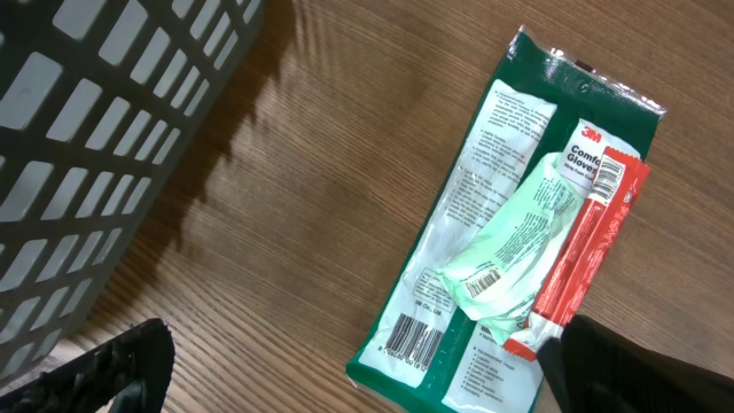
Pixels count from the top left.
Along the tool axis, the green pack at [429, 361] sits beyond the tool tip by 122 millimeters.
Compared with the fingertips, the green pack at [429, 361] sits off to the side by 45 millimeters to the right.
